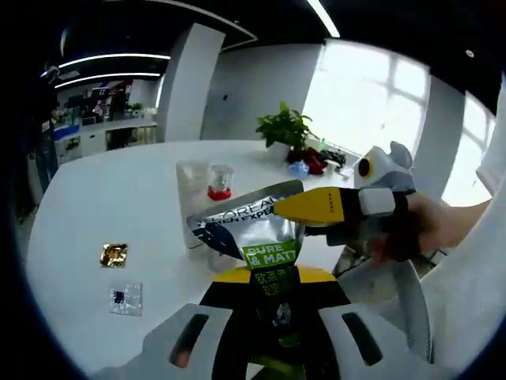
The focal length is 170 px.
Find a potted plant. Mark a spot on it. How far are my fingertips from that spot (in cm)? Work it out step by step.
Where the fingertips would meet: pixel (265, 260), depth ≈ 12.4 cm
Potted plant: pixel (283, 130), depth ≈ 92.0 cm
Ahead = object depth - fingertip depth = 92.0 - 12.4 = 79.6 cm
Right of the fingertips ≈ 8.5 cm
Down from the fingertips ≈ -42.7 cm
Straight-line distance = sqrt(ahead^2 + right^2 + down^2) = sqrt(79.6^2 + 8.5^2 + (-42.7)^2) = 90.7 cm
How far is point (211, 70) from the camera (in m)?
2.16
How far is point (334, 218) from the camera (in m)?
0.11
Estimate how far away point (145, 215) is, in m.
0.34
